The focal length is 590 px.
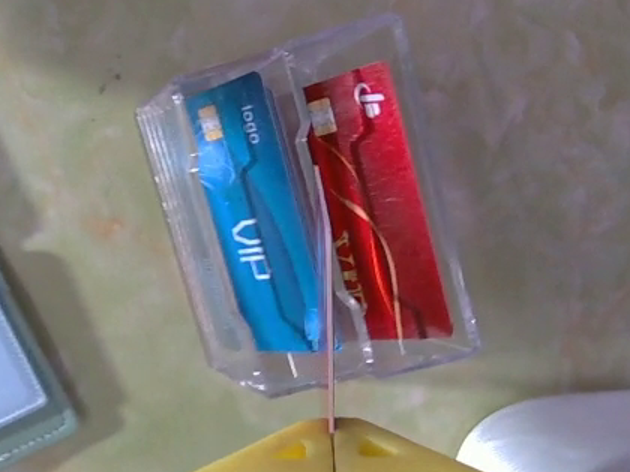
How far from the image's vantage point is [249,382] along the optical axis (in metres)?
0.22

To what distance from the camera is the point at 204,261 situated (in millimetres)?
216

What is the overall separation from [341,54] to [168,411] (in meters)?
0.15

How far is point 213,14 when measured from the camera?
0.21 m

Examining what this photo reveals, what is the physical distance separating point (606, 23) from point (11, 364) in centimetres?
26.7

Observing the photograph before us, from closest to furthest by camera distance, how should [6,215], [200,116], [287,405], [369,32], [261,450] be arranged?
[261,450], [369,32], [200,116], [6,215], [287,405]

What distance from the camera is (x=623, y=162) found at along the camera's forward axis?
24.5 cm

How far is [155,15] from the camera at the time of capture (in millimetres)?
210

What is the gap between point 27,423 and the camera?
0.21 meters

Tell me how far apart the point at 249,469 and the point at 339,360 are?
114 millimetres

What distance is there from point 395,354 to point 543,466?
0.234 ft

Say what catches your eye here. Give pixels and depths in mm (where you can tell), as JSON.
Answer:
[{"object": "red card", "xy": [378, 221], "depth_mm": 178}, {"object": "teal card", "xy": [245, 236], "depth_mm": 193}, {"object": "thin card", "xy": [326, 310]}, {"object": "clear stand", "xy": [408, 351]}]

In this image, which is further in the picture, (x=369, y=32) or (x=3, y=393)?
(x=3, y=393)

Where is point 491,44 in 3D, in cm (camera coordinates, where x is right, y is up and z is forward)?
(7.1, 7.7, 23.0)

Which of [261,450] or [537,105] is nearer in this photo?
[261,450]

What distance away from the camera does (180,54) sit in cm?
21.3

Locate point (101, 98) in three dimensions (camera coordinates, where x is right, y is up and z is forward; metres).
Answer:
(-0.077, 0.050, 0.210)

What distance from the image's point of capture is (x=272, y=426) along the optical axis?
9.18 inches
